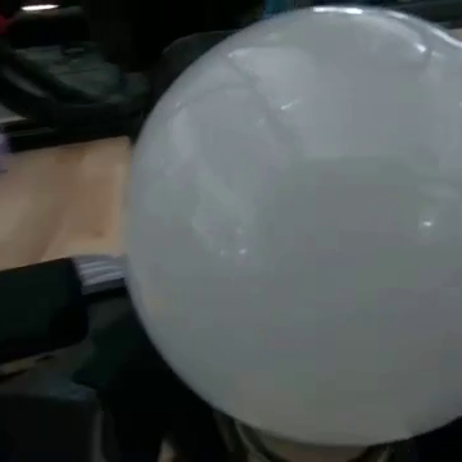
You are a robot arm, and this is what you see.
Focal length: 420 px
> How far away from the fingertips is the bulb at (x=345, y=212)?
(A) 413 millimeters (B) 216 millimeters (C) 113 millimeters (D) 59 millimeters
(D)
